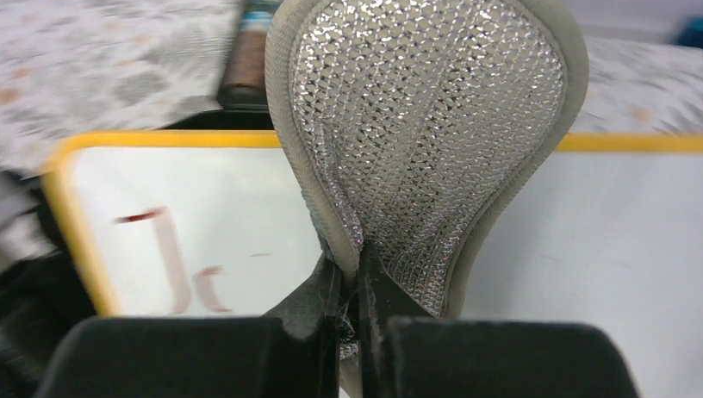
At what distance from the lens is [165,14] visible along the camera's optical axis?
51.9cm

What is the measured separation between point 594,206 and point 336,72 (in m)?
0.099

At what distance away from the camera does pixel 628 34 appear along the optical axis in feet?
1.455

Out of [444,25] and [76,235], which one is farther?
[76,235]

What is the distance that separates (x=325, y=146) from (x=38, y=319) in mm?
175

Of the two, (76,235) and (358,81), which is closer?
(358,81)

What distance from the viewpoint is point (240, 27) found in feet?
1.335

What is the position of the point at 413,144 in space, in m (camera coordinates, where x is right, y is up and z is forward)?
(0.019, 0.017, 0.115)

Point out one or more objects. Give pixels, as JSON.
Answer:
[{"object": "round grey mesh sponge", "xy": [432, 125]}, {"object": "board", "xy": [587, 254]}]

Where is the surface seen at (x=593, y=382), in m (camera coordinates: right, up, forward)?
(0.020, -0.015, 0.030)

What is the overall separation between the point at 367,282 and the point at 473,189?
49 millimetres

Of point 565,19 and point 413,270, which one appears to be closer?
point 565,19

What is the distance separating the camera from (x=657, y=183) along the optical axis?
12.4 centimetres

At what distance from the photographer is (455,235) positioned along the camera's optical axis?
13.0 centimetres

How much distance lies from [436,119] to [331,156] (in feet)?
0.110

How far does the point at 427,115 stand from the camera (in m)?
0.112

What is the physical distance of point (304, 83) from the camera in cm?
10.5

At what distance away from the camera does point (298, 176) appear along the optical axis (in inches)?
4.42
